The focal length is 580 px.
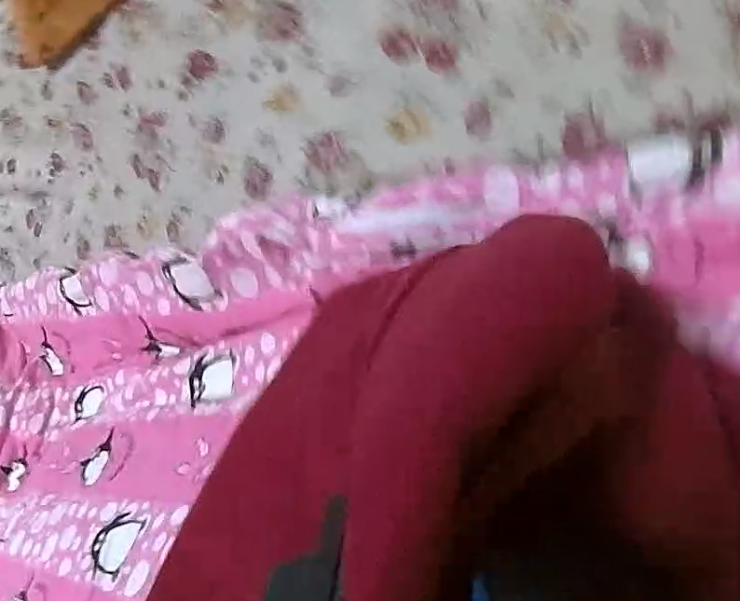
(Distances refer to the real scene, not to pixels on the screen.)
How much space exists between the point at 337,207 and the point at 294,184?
4.3cm

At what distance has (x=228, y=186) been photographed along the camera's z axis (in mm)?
402

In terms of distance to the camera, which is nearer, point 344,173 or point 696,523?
point 696,523

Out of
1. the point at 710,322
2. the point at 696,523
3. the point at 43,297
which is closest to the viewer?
the point at 696,523

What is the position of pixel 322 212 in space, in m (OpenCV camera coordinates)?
(-0.029, -0.054, 0.349)

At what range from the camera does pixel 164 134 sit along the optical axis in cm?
42.4

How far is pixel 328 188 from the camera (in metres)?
0.348

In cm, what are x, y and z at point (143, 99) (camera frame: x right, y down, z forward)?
(-18.8, -17.1, 42.9)

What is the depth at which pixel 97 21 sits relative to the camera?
0.418 meters

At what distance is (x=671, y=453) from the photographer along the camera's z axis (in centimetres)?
11.8

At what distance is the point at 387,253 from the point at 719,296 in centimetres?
17.8

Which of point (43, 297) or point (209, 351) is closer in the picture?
point (209, 351)

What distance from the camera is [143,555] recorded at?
0.923ft

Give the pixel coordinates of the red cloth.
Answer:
(518,402)

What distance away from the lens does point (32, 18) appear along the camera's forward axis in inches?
17.06

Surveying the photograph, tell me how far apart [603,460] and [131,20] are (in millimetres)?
469

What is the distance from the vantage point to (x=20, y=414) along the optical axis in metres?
0.532

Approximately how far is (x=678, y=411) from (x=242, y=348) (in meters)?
0.317
